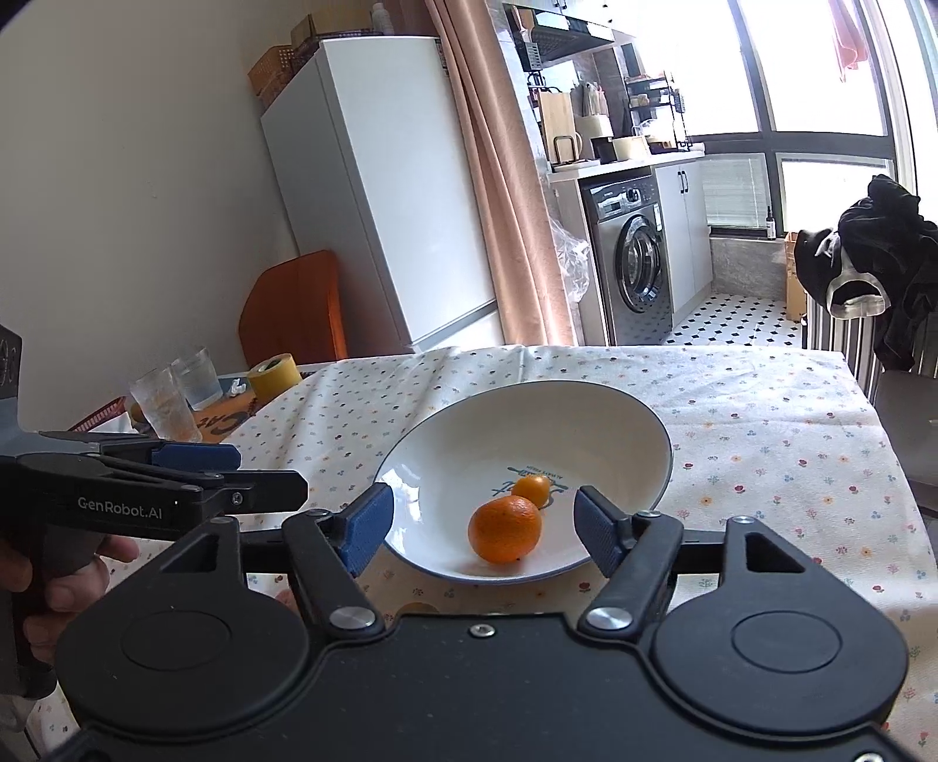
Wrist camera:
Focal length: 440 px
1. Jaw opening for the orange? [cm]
That'd be about 4.5 cm.
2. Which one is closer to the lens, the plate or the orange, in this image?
The orange is closer.
